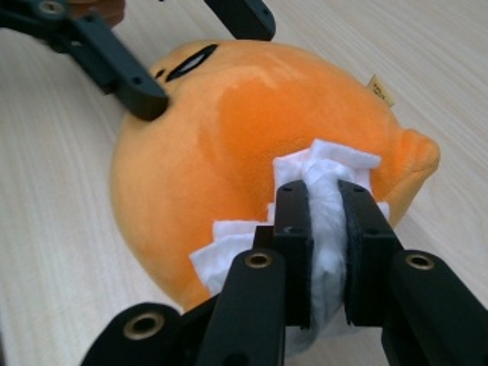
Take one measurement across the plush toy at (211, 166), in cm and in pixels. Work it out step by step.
True span: about 11.0 cm
Edges: (113, 207), (377, 99)
Span in pixels = sqrt((377 - 113)^2 + (207 - 99)^2) = 285 px
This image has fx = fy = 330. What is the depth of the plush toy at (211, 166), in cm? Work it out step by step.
Depth = focal length * true span / span in pixels = 330 * 11.0 / 285 = 12.7 cm
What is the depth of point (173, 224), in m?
0.101
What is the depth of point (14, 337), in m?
0.155
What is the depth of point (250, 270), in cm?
6.6
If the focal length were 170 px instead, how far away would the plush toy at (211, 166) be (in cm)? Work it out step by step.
Depth = focal length * true span / span in pixels = 170 * 11.0 / 285 = 6.6 cm
